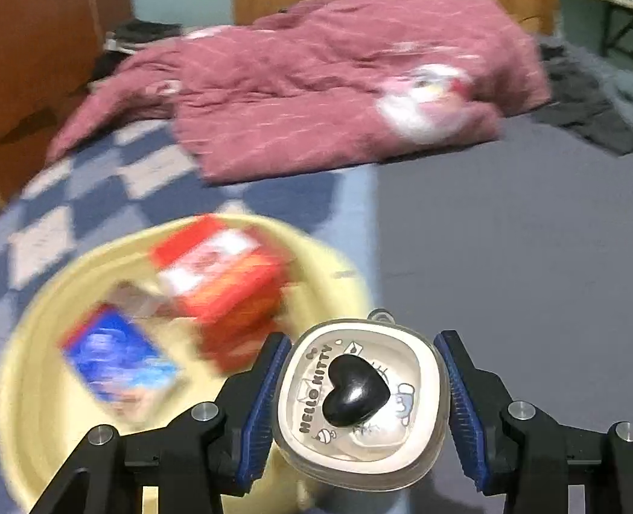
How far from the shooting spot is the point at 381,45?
1.680 feet

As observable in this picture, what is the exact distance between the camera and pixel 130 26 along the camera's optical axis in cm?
111.9

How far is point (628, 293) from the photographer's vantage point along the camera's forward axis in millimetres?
236

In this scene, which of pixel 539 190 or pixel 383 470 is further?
pixel 539 190

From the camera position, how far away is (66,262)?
0.377m

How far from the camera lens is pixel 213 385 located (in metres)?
0.234

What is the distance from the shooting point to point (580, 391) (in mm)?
189

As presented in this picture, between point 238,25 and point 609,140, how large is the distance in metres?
1.494

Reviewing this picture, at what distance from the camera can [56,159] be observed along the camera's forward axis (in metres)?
0.629

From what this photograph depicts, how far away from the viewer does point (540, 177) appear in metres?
0.377

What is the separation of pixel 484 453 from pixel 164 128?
738mm

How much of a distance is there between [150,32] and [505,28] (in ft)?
4.087

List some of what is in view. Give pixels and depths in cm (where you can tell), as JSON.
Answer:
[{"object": "wardrobe", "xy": [14, 32]}, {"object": "pink quilt", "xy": [346, 86], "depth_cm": 48.2}, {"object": "yellow tray", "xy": [32, 412]}, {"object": "blue packet", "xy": [119, 370], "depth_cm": 21.3}, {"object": "small cream container", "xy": [361, 406], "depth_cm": 8.7}]

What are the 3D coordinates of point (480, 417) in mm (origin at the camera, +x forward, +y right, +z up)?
(73, 35, -36)

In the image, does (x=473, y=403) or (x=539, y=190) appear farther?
(x=539, y=190)

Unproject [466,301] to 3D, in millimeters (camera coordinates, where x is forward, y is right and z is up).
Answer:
(263, 110, -34)

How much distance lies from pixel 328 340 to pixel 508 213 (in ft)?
0.984

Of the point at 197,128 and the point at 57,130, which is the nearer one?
the point at 197,128
